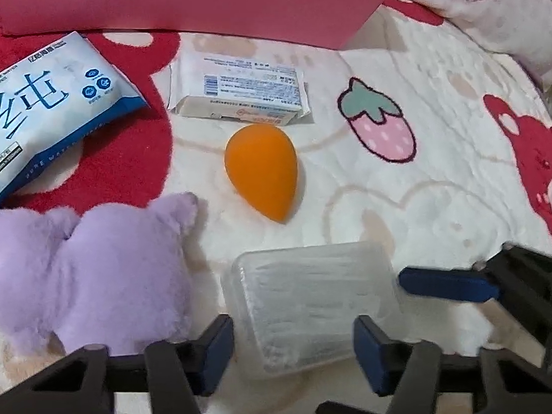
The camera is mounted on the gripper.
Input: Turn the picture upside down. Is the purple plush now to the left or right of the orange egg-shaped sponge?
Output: Right
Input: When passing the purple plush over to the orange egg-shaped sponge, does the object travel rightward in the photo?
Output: Yes
